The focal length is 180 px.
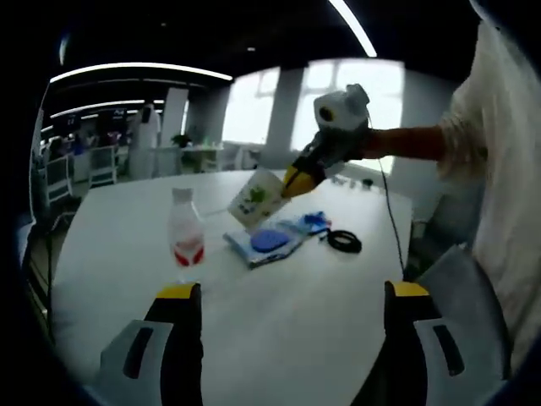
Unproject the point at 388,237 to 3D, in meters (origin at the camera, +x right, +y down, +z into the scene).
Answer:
(0.380, 0.106, 0.602)

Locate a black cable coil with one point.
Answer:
(344, 241)

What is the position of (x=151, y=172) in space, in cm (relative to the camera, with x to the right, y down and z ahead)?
(-100.7, -27.4, 102.4)

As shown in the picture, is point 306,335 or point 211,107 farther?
point 211,107

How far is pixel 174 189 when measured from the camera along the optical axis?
202 millimetres

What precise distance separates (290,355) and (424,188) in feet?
8.11

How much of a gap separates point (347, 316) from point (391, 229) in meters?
0.55

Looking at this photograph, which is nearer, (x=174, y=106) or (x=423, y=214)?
(x=423, y=214)

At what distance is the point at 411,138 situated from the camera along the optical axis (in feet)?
0.78

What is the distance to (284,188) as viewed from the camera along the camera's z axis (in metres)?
0.25

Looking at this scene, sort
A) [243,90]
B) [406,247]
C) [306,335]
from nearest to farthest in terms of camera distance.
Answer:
1. [306,335]
2. [406,247]
3. [243,90]

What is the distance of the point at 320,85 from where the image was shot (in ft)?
8.05

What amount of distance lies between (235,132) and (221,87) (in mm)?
1739

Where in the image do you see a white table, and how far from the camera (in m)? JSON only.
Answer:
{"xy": [279, 321], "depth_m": 0.239}

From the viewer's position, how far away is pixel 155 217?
445mm

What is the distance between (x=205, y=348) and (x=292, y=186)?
258mm

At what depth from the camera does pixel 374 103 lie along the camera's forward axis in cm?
201.6

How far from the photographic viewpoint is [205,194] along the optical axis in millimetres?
703

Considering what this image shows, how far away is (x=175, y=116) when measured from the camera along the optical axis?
4102 mm

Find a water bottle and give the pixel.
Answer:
(185,233)
